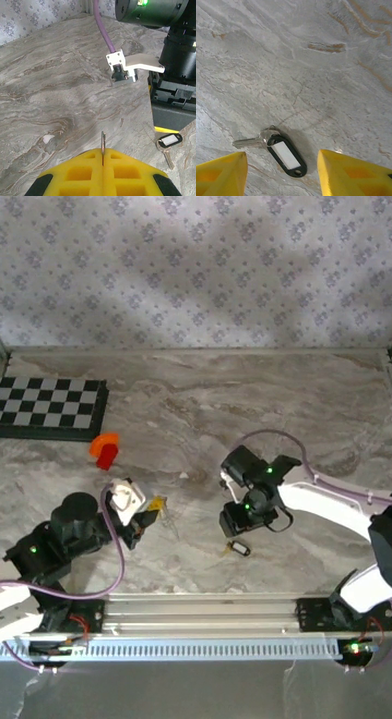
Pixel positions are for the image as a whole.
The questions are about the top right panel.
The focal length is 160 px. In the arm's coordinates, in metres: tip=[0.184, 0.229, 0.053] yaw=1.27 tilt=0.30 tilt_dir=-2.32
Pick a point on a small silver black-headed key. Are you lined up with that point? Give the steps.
Small silver black-headed key: at (276, 148)
Spot straight below the gripper: (295, 125)
Gap right in the picture ≈ -0.017 m
Gap up in the picture ≈ -0.024 m
Picture right, in the arm's axes = (cos(yaw), sin(yaw)) = (cos(1.27), sin(1.27)) = (0.296, 0.955)
Picture up, in the arm's axes = (-sin(yaw), cos(yaw)) = (-0.955, 0.296)
Move = gap right × picture right + gap up × picture up = -0.017 × (0.296, 0.955) + (-0.024) × (-0.955, 0.296) = (0.018, -0.023) m
New position = tip + move = (0.184, 0.229) + (0.018, -0.023) = (0.202, 0.206) m
Length of the move = √(0.018² + (-0.023)²) = 0.029 m
Lined up (within 0.02 m)? 0.029 ≥ 0.02, so no
